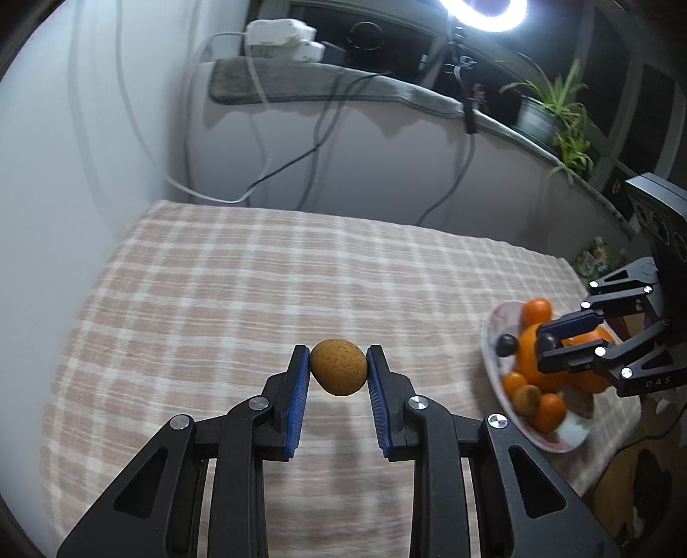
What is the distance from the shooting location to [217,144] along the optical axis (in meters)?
0.385

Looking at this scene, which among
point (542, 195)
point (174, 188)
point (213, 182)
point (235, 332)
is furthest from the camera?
point (542, 195)

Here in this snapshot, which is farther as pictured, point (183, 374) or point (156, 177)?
point (156, 177)

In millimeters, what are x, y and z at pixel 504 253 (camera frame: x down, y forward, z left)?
(-55, 385, -284)

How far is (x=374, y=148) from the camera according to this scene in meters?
0.424

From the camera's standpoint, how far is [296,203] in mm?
496

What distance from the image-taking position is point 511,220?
555mm

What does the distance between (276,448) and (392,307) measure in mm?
202

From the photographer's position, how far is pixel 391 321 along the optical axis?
24.0 centimetres

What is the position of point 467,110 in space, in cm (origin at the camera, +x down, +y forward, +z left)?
(-30.7, 34.8, -22.7)

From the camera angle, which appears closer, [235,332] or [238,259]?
[235,332]

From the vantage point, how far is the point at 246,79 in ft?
0.982

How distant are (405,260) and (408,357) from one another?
13.0 cm

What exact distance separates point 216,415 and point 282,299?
11.6cm

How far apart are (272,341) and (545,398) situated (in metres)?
0.241

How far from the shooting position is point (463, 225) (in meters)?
0.564

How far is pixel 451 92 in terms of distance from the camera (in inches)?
14.21

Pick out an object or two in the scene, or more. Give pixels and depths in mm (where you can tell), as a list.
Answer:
- checked tablecloth [258, 292]: 232 mm
- power strip [281, 34]
- potted plant [549, 115]
- plate [491, 344]: 212 mm
- grey-padded ledge [322, 87]: 329 mm
- ring light [485, 13]
